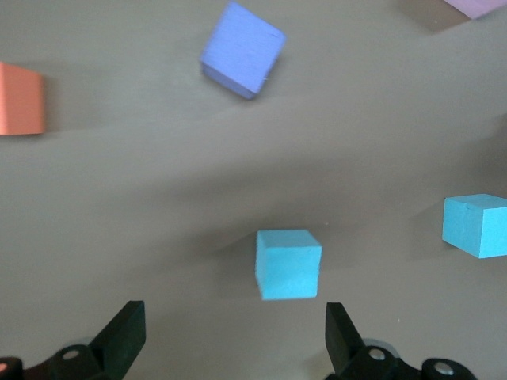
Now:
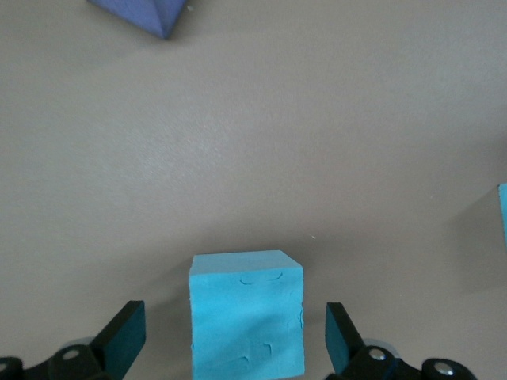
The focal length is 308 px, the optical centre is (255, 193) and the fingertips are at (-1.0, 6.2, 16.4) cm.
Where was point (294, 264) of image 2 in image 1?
[317, 243]
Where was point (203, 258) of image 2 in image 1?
[264, 233]
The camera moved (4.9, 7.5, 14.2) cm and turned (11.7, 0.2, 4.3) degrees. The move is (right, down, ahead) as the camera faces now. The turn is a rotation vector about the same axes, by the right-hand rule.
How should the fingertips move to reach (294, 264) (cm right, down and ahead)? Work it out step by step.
Same point in image 1: (317, 243)
Lens distortion: small
Corrected for the turn = (317, 243) rotated by (-11.7, -0.2, -4.3) degrees = (325, 305)
Parallax in y = 305 - 264 = 41 px
Pixels from centre = 305 - 193 = 112 px
Depth = (focal length · move down - pixels from centre · move ahead) / parallax = (308 · 7.5 - 112 · 14.2) / 41 = (2310 - 1590.4) / 41 = 719.6 / 41 = 17.6 cm
Right of the camera = (x - centre x) · depth / focal length = (294 - 255) · 17.6 / 308 = 2.2 cm
Down from the camera = (y - centre y) · depth / focal length = (264 - 193) · 17.6 / 308 = 4.1 cm
Offset = (right, down, depth) - fingertips = (2.2, 4.1, 17.6) - (-1.0, 6.2, 16.4) = (3.2, -2.1, 1.2) cm
Between the fingers? no
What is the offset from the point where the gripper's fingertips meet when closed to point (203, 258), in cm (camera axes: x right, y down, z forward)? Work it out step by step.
Same point in image 1: (264, 233)
Lens distortion: small
Corrected for the turn = (264, 233) rotated by (-11.7, -0.2, -4.3) degrees = (269, 299)
Parallax in x = 269 - 203 = 66 px
Pixels from centre = 269 - 255 = 14 px
Depth = (focal length · move right - pixels from centre · move ahead) / parallax = (308 · 4.9 - 14 · 14.2) / 66 = (1509.2 - 198.8) / 66 = 1310.4 / 66 = 19.9 cm
Right of the camera = (x - centre x) · depth / focal length = (203 - 255) · 19.9 / 308 = -3.4 cm
Down from the camera = (y - centre y) · depth / focal length = (258 - 193) · 19.9 / 308 = 4.2 cm
Offset = (right, down, depth) - fingertips = (-3.4, 4.2, 19.9) - (-1.0, 6.2, 16.4) = (-2.4, -2.0, 3.5) cm
Between the fingers? no
